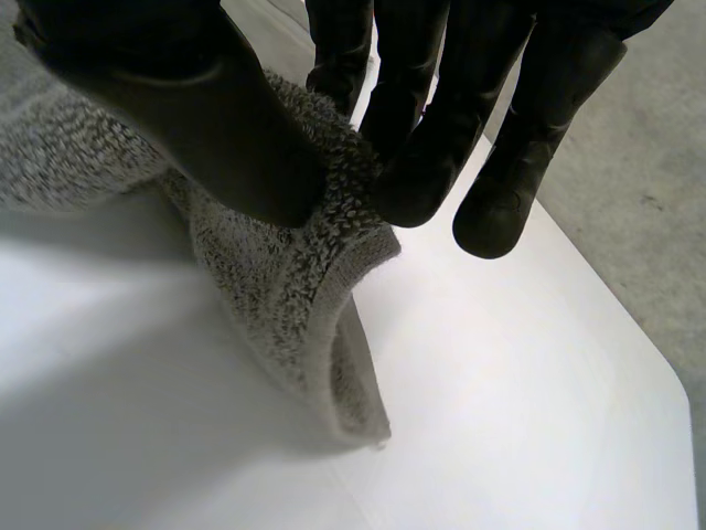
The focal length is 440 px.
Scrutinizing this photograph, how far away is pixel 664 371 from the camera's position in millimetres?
562

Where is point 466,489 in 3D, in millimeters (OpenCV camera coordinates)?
(64, 125, 237)

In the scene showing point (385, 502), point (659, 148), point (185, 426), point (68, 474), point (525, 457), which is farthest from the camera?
point (659, 148)

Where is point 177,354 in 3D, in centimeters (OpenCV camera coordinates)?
(-7.2, 3.9, 18.1)

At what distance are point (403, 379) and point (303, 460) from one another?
0.086m

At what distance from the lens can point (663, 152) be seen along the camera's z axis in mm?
531

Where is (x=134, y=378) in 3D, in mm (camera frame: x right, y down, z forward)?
(-82, 45, 166)

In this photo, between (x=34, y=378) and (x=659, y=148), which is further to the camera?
(x=659, y=148)

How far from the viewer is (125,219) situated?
20.0 centimetres

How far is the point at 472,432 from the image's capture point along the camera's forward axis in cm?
26.6

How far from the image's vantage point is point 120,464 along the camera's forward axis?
14.8 cm

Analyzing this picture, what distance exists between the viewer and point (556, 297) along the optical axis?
467 millimetres

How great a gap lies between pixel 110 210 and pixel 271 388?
0.361ft

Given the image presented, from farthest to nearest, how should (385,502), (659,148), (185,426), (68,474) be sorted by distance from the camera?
(659,148)
(385,502)
(185,426)
(68,474)

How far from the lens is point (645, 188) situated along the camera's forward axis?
0.552 meters

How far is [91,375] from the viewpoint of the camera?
157 millimetres

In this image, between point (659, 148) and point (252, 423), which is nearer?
point (252, 423)

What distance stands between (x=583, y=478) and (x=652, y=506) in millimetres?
100

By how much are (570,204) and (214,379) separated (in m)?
0.576

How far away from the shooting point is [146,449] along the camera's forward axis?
155mm

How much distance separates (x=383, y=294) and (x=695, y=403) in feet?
1.861

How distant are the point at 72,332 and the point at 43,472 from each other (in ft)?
0.158

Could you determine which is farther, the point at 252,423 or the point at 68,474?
the point at 252,423
